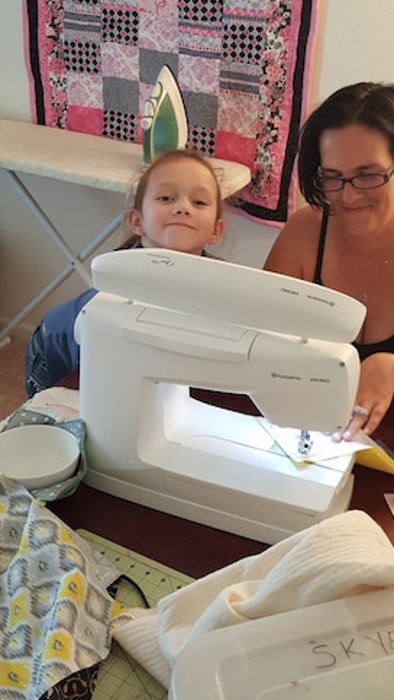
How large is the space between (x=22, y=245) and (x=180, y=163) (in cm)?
170

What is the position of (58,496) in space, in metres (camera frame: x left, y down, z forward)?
(0.18, 0.19, 1.04)

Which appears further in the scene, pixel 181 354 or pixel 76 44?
pixel 76 44

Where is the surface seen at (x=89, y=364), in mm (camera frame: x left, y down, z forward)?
(145, 19, 1059)

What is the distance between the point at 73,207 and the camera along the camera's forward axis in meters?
2.80

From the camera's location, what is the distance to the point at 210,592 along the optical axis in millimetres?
858

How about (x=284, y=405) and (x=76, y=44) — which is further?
(x=76, y=44)

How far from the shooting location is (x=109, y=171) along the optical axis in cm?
219

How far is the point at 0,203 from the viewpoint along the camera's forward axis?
2.96 meters

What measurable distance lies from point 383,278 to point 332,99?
1.22 feet

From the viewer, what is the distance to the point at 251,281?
95 cm

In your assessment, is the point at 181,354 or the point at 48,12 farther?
the point at 48,12

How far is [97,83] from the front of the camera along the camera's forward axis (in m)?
2.49

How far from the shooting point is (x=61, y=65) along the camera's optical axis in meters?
2.54

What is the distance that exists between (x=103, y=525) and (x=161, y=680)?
0.86 ft

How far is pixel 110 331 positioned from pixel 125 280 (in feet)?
0.23

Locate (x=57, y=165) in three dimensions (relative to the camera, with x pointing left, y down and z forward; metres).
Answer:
(0.40, -0.53, 2.22)

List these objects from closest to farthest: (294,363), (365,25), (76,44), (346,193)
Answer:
1. (294,363)
2. (346,193)
3. (365,25)
4. (76,44)

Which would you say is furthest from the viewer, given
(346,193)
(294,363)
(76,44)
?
(76,44)

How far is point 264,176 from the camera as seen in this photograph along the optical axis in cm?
235

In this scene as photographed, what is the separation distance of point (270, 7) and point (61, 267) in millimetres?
1263

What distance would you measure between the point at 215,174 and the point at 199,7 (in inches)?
38.0

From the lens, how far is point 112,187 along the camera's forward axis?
212 centimetres
